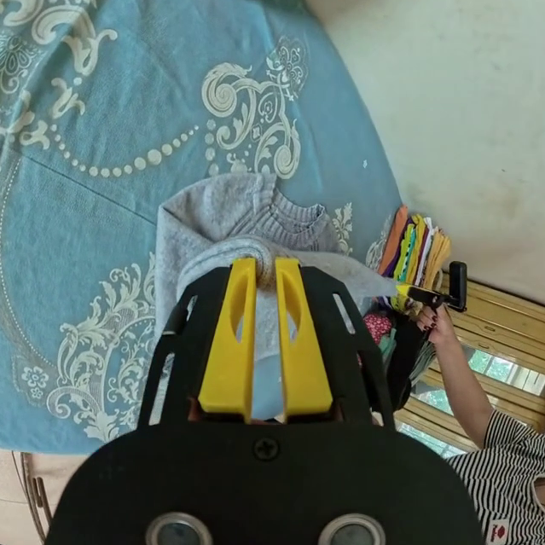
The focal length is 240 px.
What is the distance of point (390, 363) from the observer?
1063 millimetres

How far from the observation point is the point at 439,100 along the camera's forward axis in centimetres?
51.3

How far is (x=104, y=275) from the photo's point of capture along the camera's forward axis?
1.037 ft

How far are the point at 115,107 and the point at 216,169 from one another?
0.202 metres

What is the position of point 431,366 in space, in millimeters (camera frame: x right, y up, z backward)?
(1421, -832, -1767)

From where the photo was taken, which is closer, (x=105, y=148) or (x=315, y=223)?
(x=105, y=148)

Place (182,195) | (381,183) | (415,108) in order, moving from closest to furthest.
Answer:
(182,195)
(415,108)
(381,183)

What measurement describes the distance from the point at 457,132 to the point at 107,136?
3.185 feet

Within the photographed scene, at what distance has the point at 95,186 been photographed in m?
0.268

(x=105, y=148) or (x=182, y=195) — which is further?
(x=182, y=195)

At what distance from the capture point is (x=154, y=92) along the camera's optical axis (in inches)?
10.89

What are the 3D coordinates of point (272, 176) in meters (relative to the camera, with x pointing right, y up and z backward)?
(0.001, 0.197, -0.471)

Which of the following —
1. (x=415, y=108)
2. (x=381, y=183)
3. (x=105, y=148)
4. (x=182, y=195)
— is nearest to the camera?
(x=105, y=148)

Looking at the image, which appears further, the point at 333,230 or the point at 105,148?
the point at 333,230

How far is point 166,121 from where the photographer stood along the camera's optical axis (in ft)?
1.017

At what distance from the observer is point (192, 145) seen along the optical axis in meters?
0.354

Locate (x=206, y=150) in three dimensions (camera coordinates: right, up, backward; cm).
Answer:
(-11.3, 21.2, -37.6)

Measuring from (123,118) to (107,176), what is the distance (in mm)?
89

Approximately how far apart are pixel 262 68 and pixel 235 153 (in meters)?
0.202

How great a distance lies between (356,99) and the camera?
63.5cm

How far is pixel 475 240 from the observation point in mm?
1155

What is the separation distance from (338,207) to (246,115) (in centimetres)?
42.2

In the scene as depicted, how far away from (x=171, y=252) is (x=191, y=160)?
6.19 inches
